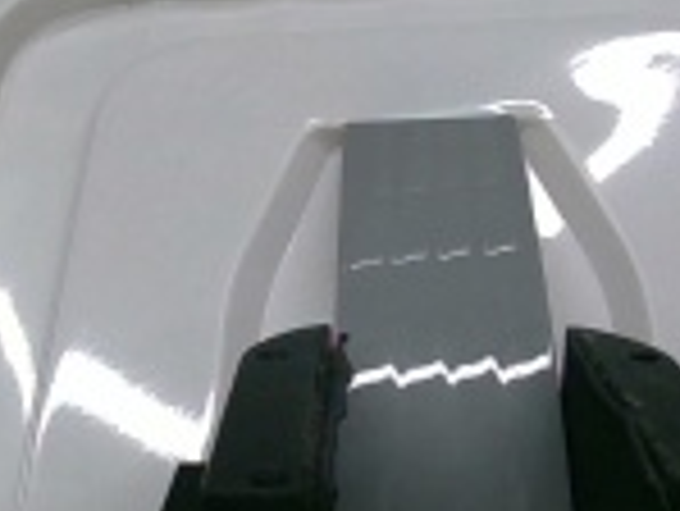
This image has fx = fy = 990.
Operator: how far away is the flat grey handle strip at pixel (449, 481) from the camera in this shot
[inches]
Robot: Roughly 3.6 in from the viewpoint.
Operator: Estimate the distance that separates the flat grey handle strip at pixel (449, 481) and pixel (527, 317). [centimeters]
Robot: Roughly 2.0 cm in a straight line.
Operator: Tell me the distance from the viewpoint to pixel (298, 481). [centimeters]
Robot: It's 7.3 cm away.
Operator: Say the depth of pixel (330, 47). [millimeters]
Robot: Around 154 mm.
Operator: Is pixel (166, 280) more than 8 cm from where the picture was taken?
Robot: yes
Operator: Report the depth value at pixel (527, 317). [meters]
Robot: About 0.102 m from the camera.
